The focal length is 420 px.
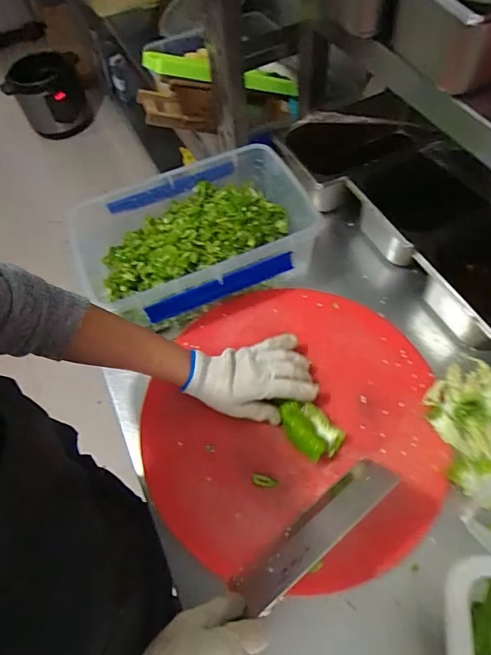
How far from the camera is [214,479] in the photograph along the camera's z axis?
54.2 cm

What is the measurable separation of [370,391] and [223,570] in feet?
0.951

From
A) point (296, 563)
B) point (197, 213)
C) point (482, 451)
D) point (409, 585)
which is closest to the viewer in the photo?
point (296, 563)

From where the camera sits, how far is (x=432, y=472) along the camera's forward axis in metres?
0.520

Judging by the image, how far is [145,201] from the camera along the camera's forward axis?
2.315ft

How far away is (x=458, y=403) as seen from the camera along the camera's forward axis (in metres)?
0.566

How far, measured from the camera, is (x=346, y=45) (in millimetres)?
596

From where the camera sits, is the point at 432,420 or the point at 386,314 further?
the point at 386,314

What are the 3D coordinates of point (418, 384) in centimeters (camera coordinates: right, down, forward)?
(23.8, 7.8, 58.2)

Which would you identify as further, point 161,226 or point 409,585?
point 161,226

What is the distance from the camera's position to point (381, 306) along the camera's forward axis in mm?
667

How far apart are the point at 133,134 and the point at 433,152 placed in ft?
5.417

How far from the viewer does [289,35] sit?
0.674 metres

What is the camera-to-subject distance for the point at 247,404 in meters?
0.549

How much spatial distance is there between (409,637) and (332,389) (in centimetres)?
28.6

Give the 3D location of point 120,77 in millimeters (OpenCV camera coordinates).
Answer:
(-502, -1006, 1688)

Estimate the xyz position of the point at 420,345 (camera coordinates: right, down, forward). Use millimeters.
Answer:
(262, 26, 632)

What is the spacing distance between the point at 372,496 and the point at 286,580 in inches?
4.54

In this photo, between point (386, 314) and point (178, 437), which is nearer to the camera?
point (178, 437)

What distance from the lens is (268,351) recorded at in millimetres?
570

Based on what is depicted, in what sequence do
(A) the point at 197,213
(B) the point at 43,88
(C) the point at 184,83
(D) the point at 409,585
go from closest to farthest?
1. (D) the point at 409,585
2. (A) the point at 197,213
3. (C) the point at 184,83
4. (B) the point at 43,88

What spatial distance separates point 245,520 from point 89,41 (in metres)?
1.926

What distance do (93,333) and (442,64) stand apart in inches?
19.09
